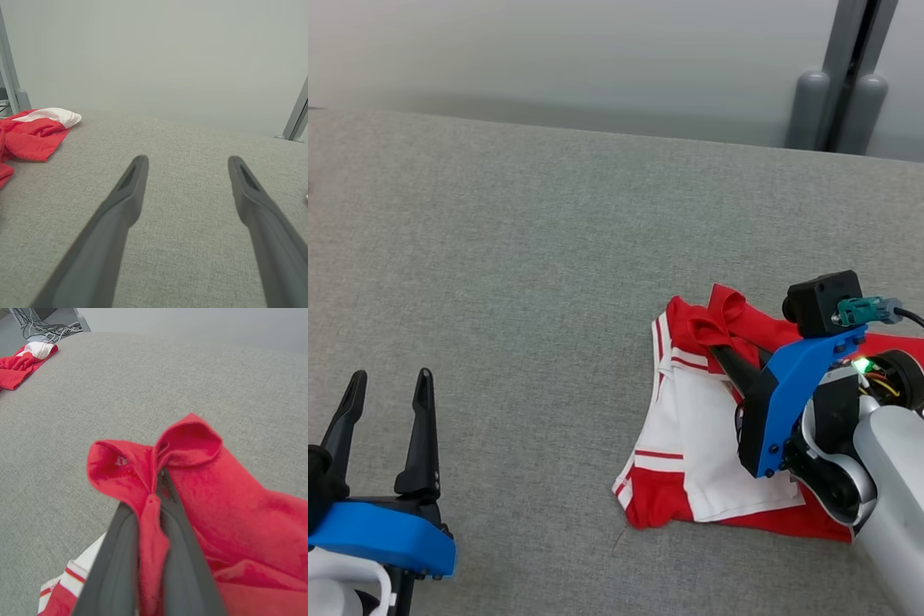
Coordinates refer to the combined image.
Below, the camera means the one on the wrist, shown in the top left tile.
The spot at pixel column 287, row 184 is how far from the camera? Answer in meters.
0.259 meters
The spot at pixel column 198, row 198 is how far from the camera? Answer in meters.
0.244 meters
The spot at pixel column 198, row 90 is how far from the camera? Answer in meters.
0.655 meters
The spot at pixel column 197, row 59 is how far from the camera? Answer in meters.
0.603 meters
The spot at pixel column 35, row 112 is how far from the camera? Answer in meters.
0.381 meters
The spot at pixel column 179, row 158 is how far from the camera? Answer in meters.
0.309 meters
